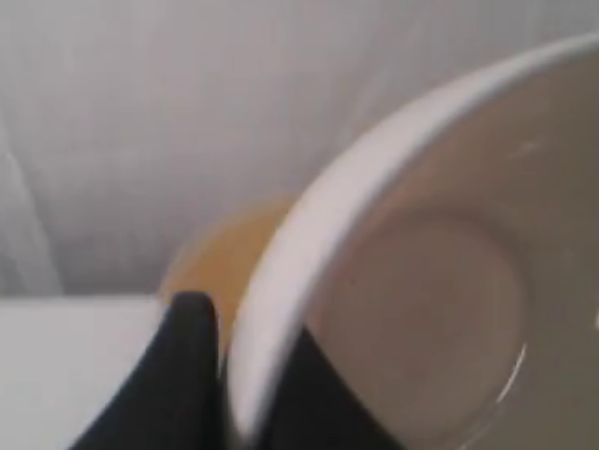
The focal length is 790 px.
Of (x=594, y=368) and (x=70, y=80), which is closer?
(x=594, y=368)

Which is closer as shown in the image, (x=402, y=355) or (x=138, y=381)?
(x=138, y=381)

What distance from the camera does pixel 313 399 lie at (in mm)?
89

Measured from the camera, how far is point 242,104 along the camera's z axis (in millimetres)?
411

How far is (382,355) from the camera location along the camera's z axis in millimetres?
165

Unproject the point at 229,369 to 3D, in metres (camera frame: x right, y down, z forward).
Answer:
(-0.009, 0.017, 0.098)

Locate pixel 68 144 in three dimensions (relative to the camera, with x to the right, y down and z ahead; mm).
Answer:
(-127, -43, 427)

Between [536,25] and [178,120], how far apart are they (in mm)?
183

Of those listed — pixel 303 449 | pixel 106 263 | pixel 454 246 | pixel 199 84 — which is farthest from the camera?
pixel 106 263

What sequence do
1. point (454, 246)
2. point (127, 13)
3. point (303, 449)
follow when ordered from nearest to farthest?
1. point (303, 449)
2. point (454, 246)
3. point (127, 13)

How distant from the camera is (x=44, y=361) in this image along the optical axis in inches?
15.99

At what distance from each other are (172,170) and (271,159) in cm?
5.6

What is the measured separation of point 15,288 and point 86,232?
0.239 ft

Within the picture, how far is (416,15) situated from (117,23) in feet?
0.476

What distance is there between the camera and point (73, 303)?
1.427 ft

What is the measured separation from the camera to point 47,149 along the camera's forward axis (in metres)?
0.428

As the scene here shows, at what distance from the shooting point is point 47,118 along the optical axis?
0.415 meters

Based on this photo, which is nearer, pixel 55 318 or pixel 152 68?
pixel 152 68

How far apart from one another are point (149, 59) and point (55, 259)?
0.159 metres

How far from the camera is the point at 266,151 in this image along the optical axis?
43.2 centimetres

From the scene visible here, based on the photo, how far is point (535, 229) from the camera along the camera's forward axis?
0.165 m

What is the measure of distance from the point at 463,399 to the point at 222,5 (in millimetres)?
254

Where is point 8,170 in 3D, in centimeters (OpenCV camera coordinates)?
(-16.4, -3.0, 43.8)
